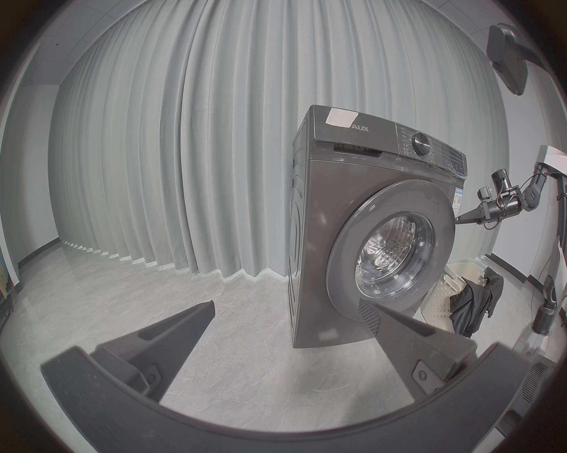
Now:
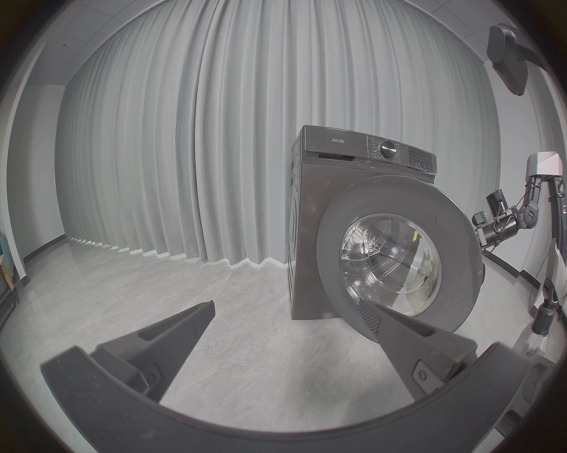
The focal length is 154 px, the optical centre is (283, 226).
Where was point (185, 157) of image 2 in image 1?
[171, 156]
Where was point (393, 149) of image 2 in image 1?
[427, 145]
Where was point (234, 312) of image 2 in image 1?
[226, 336]
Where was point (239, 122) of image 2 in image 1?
[231, 114]
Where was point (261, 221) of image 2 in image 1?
[258, 228]
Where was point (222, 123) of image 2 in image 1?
[212, 116]
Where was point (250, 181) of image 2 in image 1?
[244, 182]
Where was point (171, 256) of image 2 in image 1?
[159, 265]
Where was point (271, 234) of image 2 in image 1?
[269, 243]
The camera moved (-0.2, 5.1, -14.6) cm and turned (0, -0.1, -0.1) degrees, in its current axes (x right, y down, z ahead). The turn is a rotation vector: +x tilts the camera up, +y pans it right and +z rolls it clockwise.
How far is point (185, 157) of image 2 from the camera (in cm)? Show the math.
In image 1: (171, 156)
Lens distortion: too large to triangulate
Depth ~ 90.7 cm
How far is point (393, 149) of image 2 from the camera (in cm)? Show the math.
In image 1: (427, 145)
Lens distortion: too large to triangulate
Depth ~ 42.5 cm
